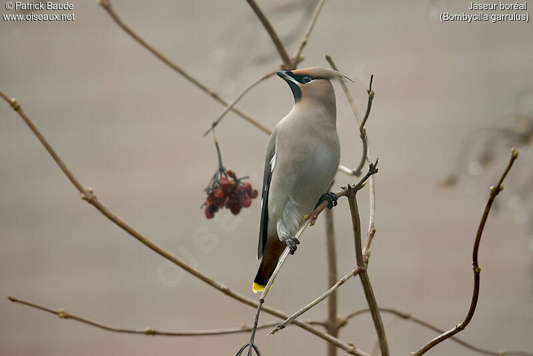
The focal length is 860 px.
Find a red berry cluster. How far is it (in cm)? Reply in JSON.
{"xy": [228, 195], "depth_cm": 73.0}
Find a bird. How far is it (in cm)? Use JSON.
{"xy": [298, 165], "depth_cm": 63.3}
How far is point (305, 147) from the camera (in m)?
0.622
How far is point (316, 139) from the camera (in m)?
0.614
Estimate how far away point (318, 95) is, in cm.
60.3
